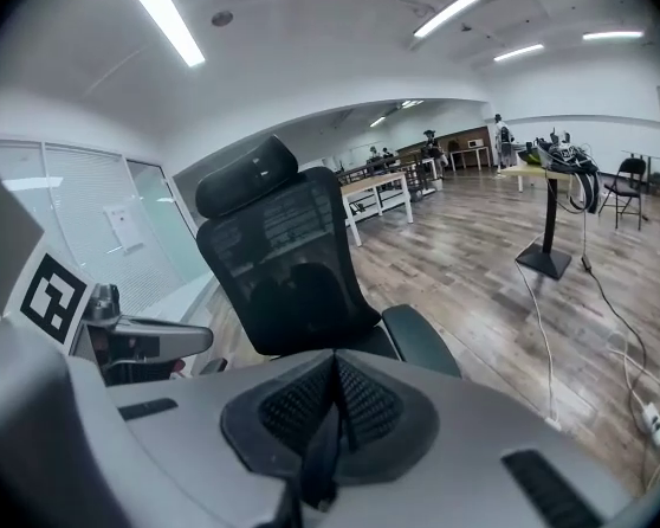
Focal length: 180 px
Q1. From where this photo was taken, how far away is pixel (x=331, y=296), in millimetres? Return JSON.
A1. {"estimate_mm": 558}

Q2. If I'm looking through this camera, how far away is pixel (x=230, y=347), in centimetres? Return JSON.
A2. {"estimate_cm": 146.8}

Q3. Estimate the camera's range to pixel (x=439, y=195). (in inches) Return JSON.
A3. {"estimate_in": 121.1}

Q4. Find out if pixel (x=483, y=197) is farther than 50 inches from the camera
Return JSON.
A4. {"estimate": true}

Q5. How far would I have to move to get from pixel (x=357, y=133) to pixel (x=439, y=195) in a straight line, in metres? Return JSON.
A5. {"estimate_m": 2.781}

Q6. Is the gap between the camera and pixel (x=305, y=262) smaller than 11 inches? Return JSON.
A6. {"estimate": false}

